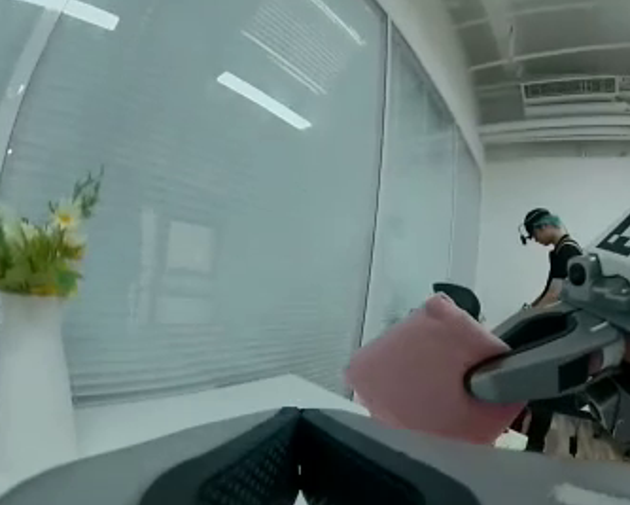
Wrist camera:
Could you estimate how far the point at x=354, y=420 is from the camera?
3.9 inches.
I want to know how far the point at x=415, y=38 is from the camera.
56.7 inches.
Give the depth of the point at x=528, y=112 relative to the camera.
92.3 inches.
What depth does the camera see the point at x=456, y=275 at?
86.0 inches.
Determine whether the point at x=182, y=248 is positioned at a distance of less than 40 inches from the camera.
Yes.
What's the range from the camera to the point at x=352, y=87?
39.5 inches.
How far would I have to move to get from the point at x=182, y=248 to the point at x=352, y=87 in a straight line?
33.9 inches.
